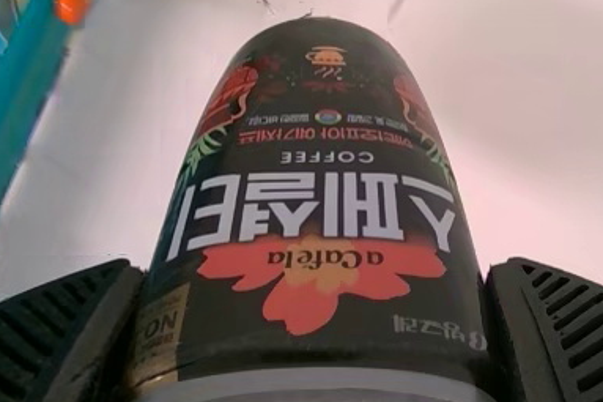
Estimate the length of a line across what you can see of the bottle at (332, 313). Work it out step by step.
Real size ≈ 5.6 cm
Endpoints: (139, 313), (480, 313)
Size in pixels = 480 - 139 = 341 px
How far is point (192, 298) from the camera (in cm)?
9.6
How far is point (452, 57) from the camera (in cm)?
29.3
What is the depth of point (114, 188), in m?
0.281
